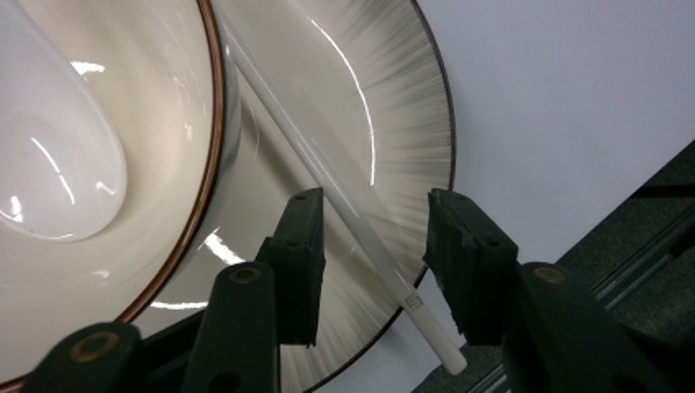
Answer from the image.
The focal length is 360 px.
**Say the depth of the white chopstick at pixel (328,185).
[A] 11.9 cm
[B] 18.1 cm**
[A] 11.9 cm

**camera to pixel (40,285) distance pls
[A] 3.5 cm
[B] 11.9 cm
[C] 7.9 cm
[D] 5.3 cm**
[B] 11.9 cm

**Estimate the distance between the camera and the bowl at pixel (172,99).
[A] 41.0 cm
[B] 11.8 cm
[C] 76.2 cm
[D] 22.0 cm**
[B] 11.8 cm

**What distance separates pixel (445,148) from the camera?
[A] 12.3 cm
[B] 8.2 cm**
[A] 12.3 cm

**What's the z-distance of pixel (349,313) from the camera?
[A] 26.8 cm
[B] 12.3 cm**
[B] 12.3 cm

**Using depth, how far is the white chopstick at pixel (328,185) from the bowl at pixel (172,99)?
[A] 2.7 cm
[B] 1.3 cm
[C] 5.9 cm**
[C] 5.9 cm

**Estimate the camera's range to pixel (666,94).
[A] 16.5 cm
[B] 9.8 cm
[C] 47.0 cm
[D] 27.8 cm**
[A] 16.5 cm

